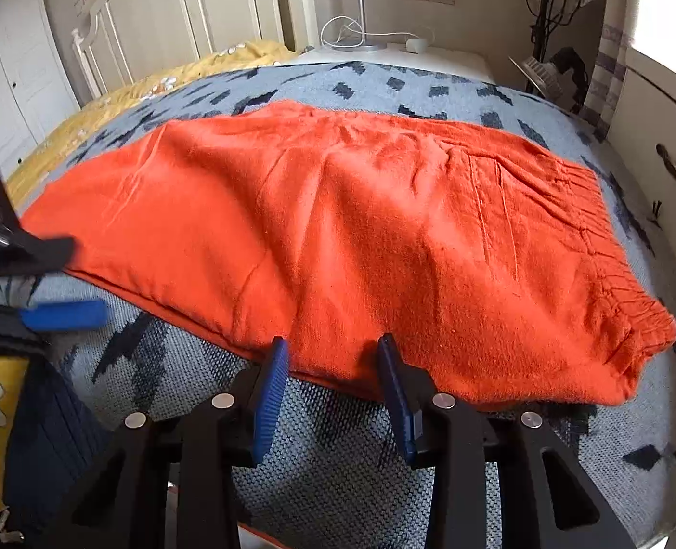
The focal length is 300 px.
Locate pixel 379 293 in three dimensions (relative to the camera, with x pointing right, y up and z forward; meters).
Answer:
(0.020, -0.009, 0.139)

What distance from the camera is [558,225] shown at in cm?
14.9

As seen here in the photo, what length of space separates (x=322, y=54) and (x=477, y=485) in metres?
0.89

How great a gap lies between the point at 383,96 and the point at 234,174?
235 millimetres

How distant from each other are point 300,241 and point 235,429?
0.357ft

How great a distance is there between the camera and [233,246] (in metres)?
0.17

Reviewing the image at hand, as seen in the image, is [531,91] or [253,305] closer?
[253,305]

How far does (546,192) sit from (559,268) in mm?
66

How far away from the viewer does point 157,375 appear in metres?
0.13

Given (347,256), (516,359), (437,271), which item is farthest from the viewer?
(347,256)

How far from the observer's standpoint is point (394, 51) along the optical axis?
2.065 feet

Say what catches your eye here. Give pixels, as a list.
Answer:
- gathered elastic waistband (619,291)

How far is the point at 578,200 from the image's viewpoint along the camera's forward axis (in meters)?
0.16

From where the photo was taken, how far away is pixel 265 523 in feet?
0.30

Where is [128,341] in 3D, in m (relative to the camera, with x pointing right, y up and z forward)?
(-0.127, -0.041, 0.145)

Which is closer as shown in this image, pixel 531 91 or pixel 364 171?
pixel 364 171

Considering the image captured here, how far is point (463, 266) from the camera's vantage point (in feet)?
0.43

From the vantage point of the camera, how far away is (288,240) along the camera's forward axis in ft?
0.53
